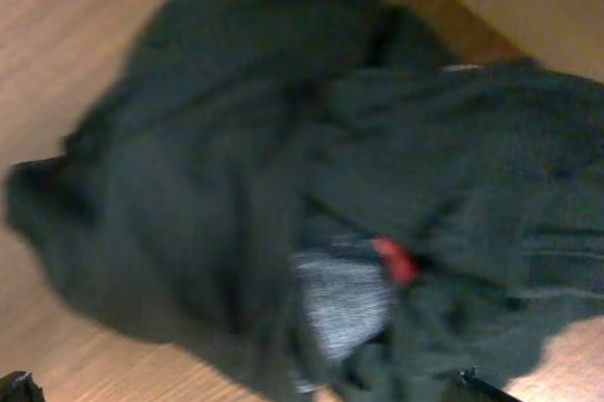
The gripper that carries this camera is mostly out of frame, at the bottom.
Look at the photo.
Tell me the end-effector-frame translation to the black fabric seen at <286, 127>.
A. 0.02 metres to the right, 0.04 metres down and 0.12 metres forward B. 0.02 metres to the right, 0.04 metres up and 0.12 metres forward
B.
